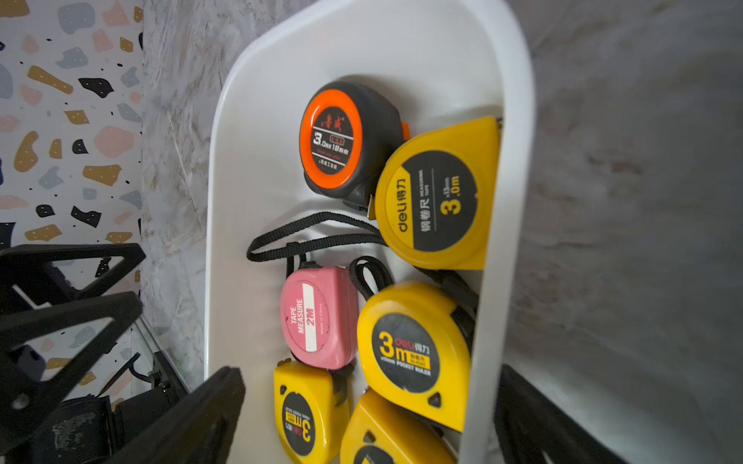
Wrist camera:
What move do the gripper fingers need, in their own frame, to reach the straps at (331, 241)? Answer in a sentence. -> Seen from the gripper's frame, the fingertips reach the straps at (331, 241) by moving 2.2 cm to the left, 1.1 cm up and 7.6 cm forward.
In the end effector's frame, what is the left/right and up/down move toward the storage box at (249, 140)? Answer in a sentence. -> To face the storage box at (249, 140) head-on, the hand should translate 7.5 cm to the left and 6.2 cm up.
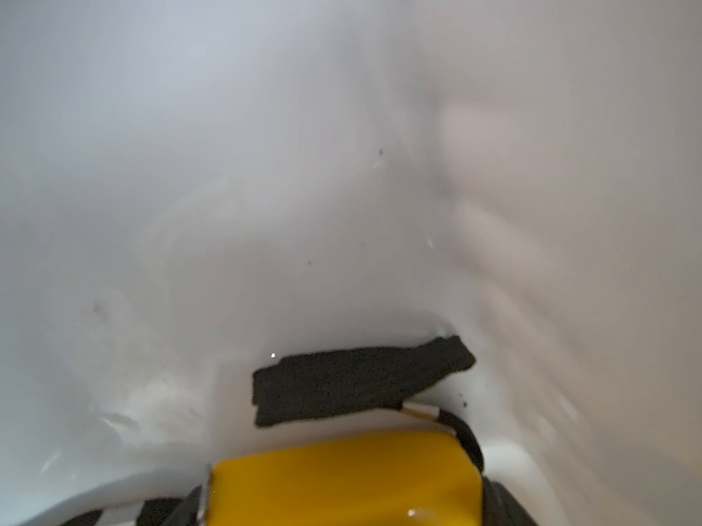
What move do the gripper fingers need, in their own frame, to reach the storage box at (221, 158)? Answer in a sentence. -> Seen from the gripper's frame, the fingertips reach the storage box at (221, 158) by moving 2.2 cm to the left, 7.5 cm up and 0.8 cm forward.
